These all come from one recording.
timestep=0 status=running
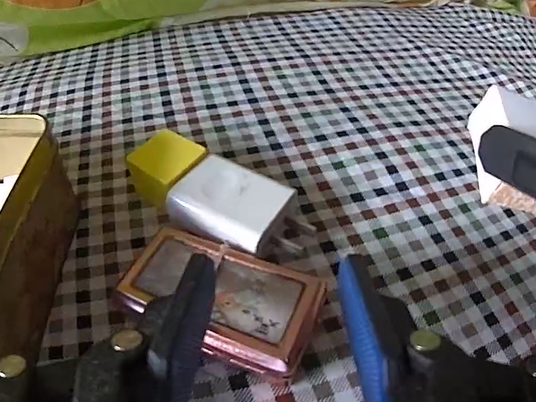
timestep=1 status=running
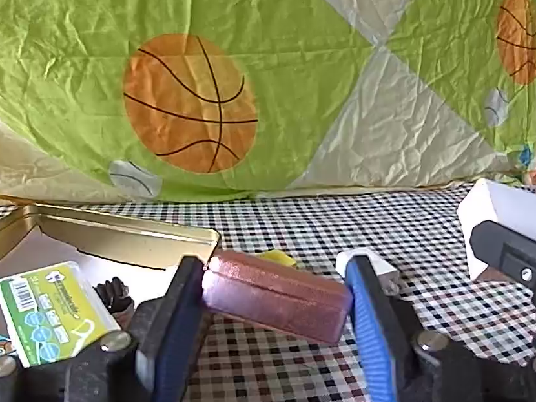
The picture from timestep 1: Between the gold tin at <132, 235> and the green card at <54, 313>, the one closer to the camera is the green card.
